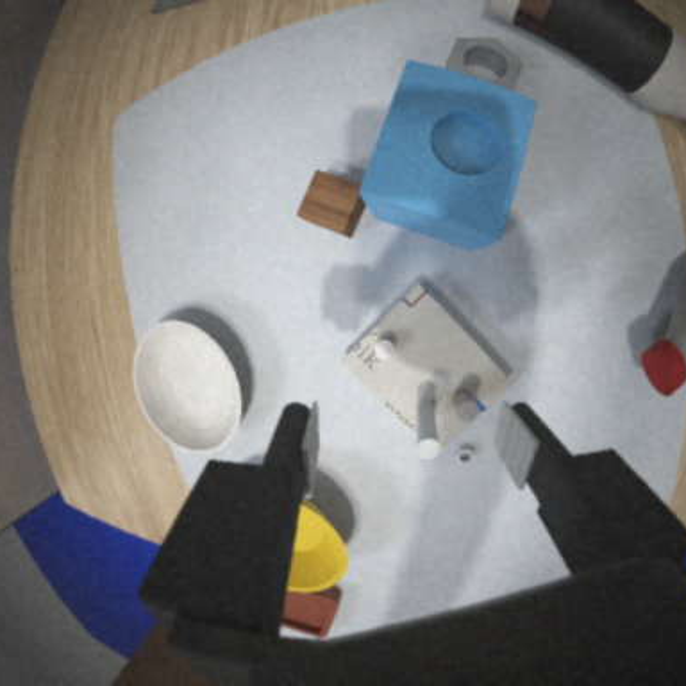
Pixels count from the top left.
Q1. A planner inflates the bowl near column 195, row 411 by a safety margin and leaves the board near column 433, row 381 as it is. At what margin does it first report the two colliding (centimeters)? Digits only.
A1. 6.0

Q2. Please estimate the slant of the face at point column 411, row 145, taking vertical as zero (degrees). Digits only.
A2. 90

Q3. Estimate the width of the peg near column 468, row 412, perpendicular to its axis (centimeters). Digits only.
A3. 1.1

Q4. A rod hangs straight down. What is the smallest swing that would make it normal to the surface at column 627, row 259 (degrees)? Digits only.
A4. 0

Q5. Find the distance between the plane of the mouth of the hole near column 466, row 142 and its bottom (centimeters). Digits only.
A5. 0.7

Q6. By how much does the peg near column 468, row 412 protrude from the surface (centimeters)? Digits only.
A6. 1.9

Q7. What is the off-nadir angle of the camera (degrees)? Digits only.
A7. 16

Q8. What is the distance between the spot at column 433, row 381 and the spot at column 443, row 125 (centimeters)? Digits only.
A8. 12.1

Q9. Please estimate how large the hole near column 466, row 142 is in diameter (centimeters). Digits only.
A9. 2.7

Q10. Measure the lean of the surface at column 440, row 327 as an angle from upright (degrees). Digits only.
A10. 90

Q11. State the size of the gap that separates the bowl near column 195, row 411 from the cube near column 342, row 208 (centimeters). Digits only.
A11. 8.2

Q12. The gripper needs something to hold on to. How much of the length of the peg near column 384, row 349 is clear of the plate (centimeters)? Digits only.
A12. 0.8

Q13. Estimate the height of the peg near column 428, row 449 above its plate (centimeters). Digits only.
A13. 4.2

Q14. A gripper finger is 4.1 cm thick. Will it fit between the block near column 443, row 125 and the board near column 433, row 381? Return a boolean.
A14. false

